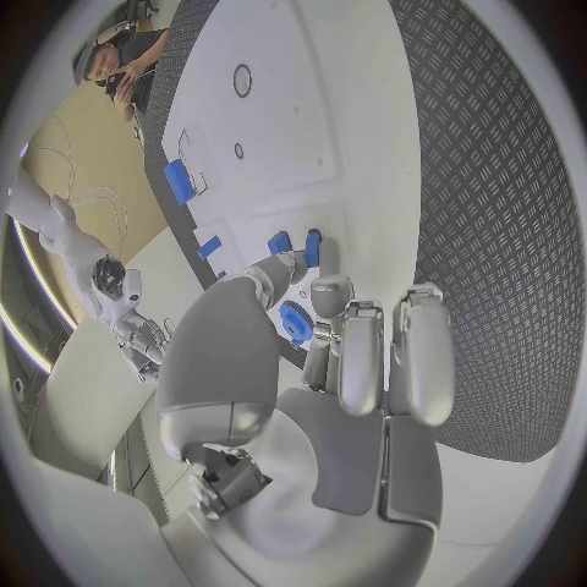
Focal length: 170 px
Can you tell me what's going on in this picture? A fisheye view shows a robot's grey and silver hand reaching over a white surface with several blue parts on it, while another robotic hand and a person in a dark shirt are visible to the left.
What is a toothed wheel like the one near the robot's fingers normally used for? A gear is normally used to pass turning motion from one part of a machine to another.
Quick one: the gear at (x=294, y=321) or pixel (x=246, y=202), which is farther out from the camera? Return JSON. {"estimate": "gear at (x=294, y=321)"}
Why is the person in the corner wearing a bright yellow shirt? The person's shirt is actually dark, not bright yellow.
